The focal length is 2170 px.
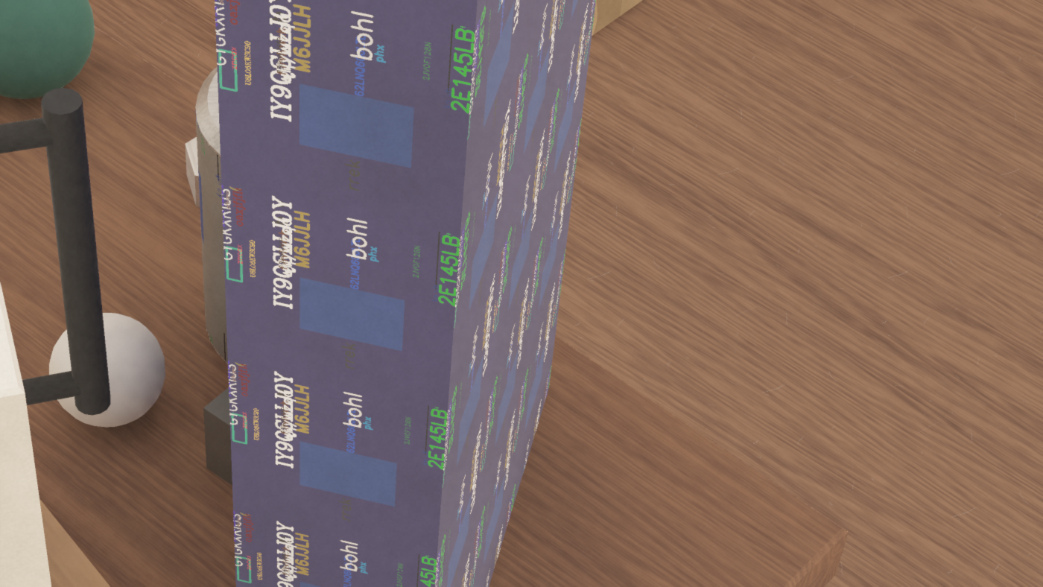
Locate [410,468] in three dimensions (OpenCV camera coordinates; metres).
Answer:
(-0.028, 0.044, 0.546)

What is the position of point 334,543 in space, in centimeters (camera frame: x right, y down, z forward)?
(-4.9, 6.6, 57.6)

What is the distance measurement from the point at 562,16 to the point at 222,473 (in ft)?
0.79

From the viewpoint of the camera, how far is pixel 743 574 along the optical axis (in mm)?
739

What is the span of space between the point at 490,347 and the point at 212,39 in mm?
1683

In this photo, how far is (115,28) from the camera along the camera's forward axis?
222.0cm

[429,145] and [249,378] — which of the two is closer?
[429,145]

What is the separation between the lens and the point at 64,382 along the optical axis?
25.95 inches

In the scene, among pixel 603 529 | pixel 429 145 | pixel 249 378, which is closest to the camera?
pixel 429 145

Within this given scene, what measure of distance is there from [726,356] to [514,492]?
4.038 ft

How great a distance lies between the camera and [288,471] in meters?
0.56

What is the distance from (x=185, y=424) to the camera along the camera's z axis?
2.520ft

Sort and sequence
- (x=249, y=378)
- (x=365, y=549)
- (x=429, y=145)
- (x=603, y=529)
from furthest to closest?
(x=603, y=529), (x=365, y=549), (x=249, y=378), (x=429, y=145)

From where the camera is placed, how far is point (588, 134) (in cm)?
215.9

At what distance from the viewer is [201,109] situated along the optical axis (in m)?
0.72

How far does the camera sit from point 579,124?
0.69m

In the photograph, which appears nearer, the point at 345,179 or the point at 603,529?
the point at 345,179

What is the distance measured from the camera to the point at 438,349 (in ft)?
1.68

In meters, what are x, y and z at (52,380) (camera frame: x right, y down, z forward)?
(-0.142, 0.026, 0.659)

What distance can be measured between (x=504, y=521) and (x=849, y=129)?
1.52 meters

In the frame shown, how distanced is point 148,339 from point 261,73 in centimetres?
30.1

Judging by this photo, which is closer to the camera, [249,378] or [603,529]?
[249,378]

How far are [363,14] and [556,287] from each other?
0.30 meters
